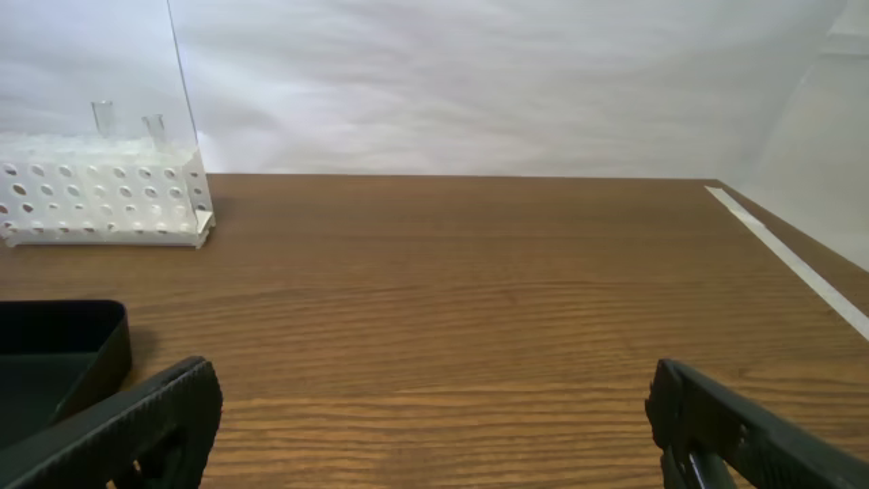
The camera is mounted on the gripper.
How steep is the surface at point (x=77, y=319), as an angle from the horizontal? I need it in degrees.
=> 81 deg
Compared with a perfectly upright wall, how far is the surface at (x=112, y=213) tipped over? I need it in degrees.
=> 2 deg
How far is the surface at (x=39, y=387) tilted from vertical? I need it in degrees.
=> 89 deg
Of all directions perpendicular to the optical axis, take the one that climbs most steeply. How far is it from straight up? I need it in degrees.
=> 32 deg
